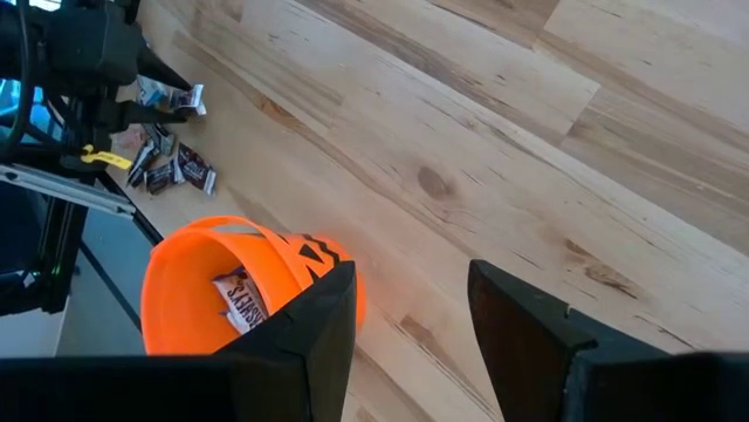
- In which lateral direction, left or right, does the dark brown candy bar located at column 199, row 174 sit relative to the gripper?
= left
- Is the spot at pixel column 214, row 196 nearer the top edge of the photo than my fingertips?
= yes
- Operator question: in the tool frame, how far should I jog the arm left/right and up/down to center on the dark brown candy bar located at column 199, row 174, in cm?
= 21.0 left, 5.1 down
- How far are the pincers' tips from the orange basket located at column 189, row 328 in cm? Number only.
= 26.9
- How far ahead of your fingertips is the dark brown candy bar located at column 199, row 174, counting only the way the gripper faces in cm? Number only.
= 30.5
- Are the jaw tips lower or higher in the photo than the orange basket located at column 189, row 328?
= higher
